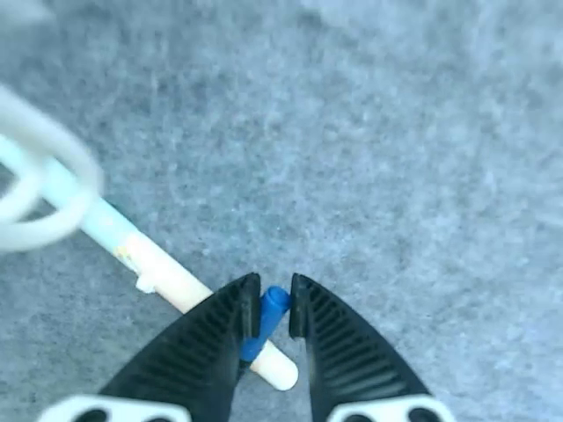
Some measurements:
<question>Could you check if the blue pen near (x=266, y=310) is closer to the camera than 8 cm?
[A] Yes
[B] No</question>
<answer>[B] No</answer>
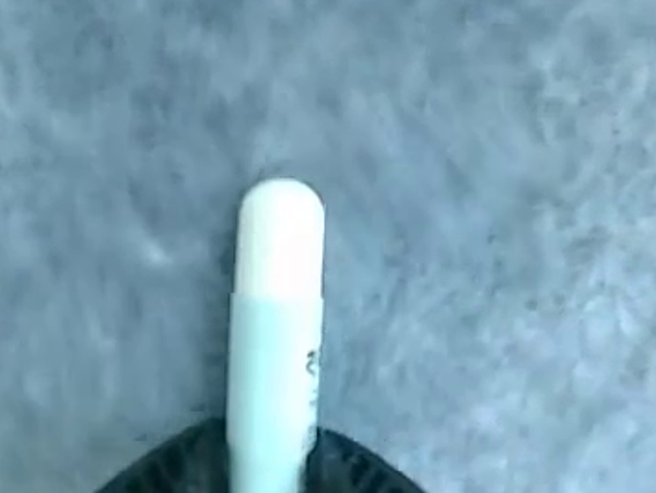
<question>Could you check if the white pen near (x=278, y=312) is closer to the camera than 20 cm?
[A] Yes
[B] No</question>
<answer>[A] Yes</answer>
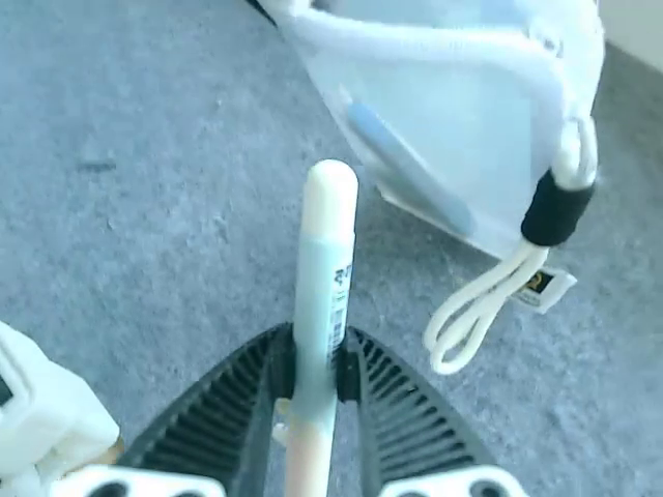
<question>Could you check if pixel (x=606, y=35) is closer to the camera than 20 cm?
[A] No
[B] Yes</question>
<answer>[A] No</answer>
